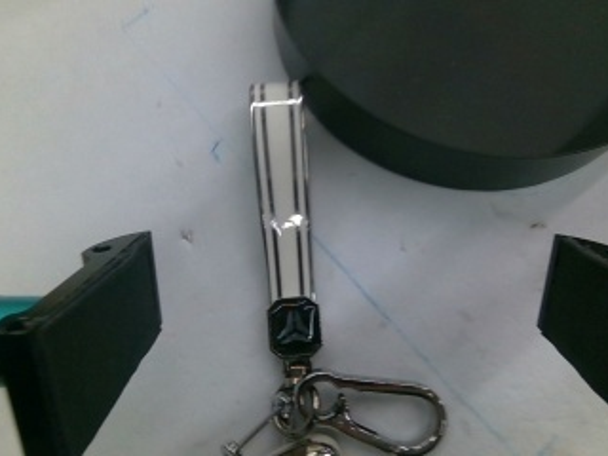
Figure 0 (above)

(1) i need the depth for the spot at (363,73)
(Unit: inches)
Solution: 6.0 inches
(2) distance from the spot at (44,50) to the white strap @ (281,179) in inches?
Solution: 4.6 inches
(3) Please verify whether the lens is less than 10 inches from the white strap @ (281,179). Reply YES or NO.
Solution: YES
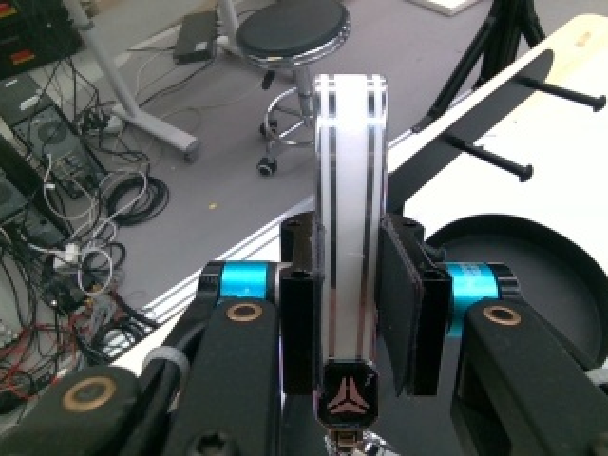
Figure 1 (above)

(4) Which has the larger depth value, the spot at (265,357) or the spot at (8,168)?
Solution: the spot at (8,168)
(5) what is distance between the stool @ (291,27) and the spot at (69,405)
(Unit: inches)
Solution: 47.9 inches
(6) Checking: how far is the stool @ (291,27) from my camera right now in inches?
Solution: 44.3 inches
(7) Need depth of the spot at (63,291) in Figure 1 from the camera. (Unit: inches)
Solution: 47.7 inches
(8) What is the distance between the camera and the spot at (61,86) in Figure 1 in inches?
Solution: 80.6 inches
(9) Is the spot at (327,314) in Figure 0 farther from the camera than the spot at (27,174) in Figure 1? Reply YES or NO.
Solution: NO
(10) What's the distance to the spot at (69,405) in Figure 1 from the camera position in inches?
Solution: 2.1 inches
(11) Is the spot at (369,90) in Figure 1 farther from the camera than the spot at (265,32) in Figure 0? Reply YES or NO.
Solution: NO
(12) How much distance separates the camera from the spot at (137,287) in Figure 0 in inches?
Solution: 3.4 inches
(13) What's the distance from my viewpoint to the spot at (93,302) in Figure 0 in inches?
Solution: 2.8 inches
